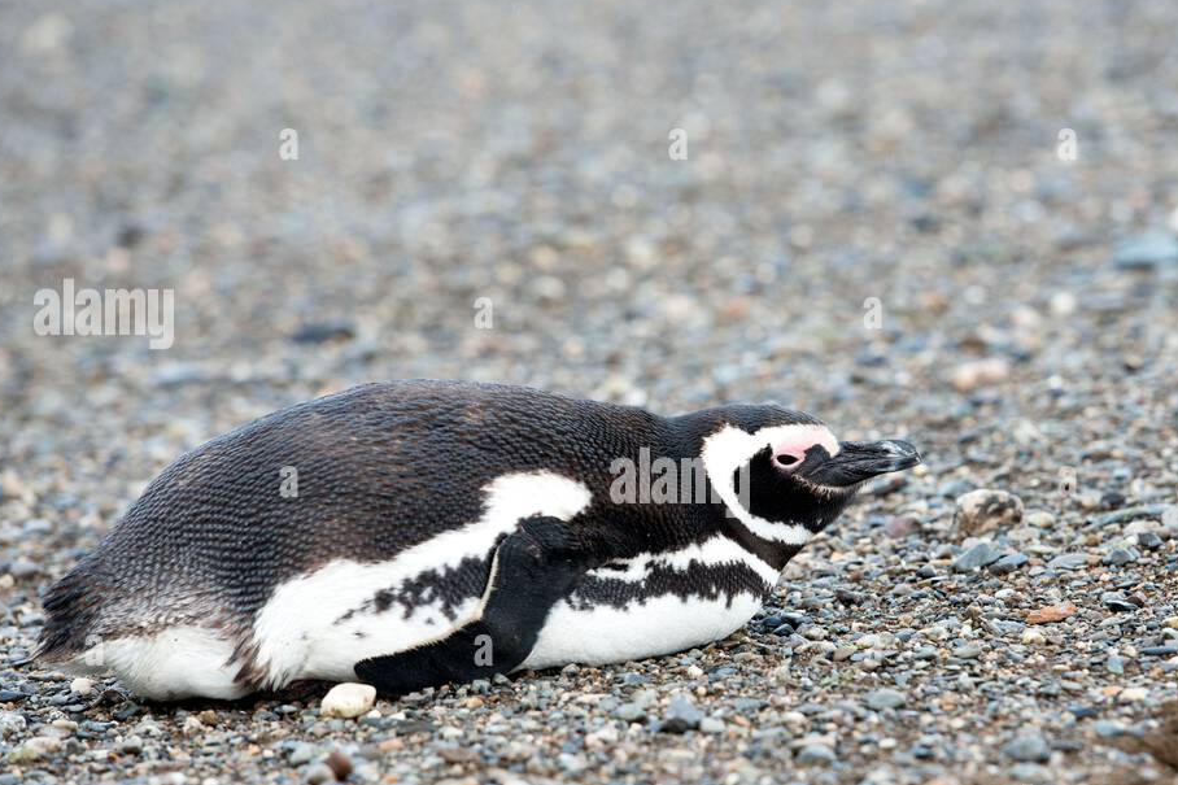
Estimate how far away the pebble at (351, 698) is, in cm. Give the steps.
Edges: (320, 700), (376, 700)
Real size: about 15.6 cm
Apparent size = 376 - 320 = 56 px
Focal length: about 1630 px
Distance from the camera = focal length * real size / apparent size = 1630 * 15.6 / 56 = 454.1 cm
